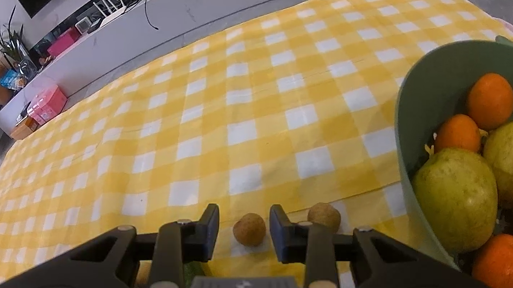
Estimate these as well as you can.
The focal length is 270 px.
To bring the camera into contact with one of the worktop at (x=212, y=106) or the small brown longan at (x=249, y=229), which needs more travel? Format: JSON
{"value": "the worktop"}
Which of the worktop at (x=212, y=106) or the small brown longan at (x=249, y=229) sits with a smaller gap to the image's upper border? Format: JSON
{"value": "the worktop"}
If you pan a magnifier downward starting at the photo's top edge, which of the small brown longan at (x=249, y=229) or the worktop at (x=212, y=106) does it pass over first? Format: JSON
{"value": "the worktop"}
Imagine arms parked at each side of the frame. Which arm, left or right, would need to stretch more to reach the green bowl at (x=405, y=120)? Format: JSON
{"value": "left"}
If a depth cutoff kept only the closer of the worktop at (x=212, y=106) and the small brown longan at (x=249, y=229), would the worktop at (x=212, y=106) be cut out? Format: JSON
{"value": "yes"}
